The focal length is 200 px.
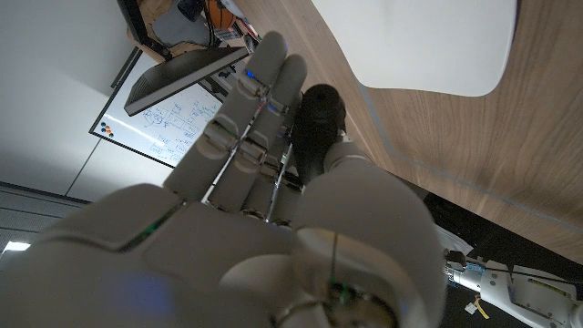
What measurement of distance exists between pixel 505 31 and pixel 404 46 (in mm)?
98

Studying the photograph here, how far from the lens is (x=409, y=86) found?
31.3 cm

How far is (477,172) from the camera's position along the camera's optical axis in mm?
435

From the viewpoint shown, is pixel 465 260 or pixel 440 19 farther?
pixel 465 260

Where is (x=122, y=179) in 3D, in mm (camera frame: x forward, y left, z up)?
(2002, 1635, -101)

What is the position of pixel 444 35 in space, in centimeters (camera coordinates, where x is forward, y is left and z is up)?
(21.6, -16.8, 13.2)

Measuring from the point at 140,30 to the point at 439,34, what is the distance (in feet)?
2.786

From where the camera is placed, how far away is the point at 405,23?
23.3 cm

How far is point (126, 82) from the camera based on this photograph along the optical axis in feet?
5.065

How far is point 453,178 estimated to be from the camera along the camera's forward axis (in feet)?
1.721

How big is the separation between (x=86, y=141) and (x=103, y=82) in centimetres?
49.3

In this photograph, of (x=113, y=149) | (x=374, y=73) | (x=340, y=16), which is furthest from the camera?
(x=113, y=149)

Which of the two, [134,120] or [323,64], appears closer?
[323,64]

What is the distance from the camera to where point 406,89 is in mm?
351

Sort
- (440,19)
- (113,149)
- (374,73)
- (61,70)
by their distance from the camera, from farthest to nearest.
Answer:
(113,149)
(61,70)
(374,73)
(440,19)

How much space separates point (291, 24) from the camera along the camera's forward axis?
39.5cm

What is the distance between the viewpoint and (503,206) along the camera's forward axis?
1.609 ft

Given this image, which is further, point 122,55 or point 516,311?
point 122,55

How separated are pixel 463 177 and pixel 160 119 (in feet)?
6.720

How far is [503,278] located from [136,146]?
2.214 metres

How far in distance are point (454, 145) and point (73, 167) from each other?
256.2 cm

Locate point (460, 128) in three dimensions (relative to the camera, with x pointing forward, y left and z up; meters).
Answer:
(0.352, -0.301, 0.064)

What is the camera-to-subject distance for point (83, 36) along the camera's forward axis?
1.506 m
